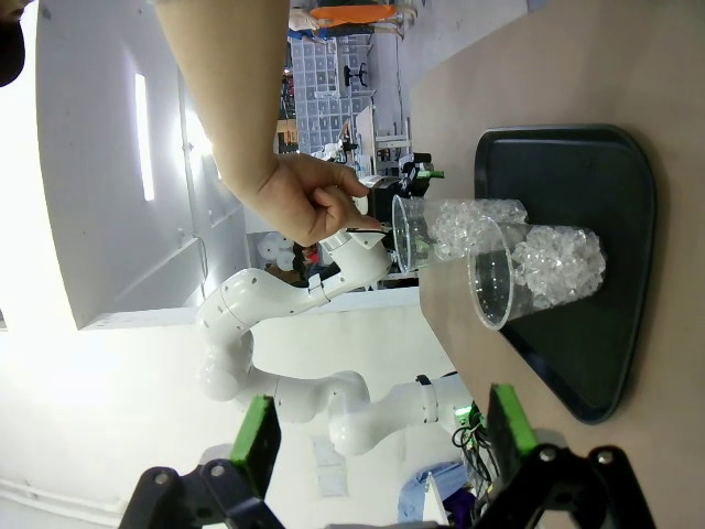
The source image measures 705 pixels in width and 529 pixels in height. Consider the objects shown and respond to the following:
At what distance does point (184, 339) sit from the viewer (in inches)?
71.46

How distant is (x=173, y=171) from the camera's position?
3243 millimetres

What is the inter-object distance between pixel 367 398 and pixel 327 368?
1.054 meters

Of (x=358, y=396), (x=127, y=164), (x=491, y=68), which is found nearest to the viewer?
(x=491, y=68)

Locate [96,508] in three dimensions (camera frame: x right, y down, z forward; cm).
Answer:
(-181.8, 163.6, 202.6)

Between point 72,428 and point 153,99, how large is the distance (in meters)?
2.586

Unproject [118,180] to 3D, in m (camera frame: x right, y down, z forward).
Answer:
(-1.612, -0.670, 2.325)

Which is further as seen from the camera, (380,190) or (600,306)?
(380,190)

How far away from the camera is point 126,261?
240.6 cm

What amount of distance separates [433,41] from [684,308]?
3.262m

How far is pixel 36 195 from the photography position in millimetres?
1542

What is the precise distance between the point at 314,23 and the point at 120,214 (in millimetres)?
2628

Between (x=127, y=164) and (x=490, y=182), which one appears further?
(x=127, y=164)

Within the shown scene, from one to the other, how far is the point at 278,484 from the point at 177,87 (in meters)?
3.539

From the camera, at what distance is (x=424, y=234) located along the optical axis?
40.1 cm

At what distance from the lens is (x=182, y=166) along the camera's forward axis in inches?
136.43

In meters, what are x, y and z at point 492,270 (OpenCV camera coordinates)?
(0.125, -0.006, 0.336)

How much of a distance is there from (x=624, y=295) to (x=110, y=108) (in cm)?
290.6

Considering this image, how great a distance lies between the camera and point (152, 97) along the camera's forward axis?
276.7 cm

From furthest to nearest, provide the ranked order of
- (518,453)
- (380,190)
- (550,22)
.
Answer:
(380,190) > (550,22) > (518,453)

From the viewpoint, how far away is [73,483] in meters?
1.953

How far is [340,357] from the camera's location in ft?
6.387

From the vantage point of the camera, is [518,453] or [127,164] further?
[127,164]
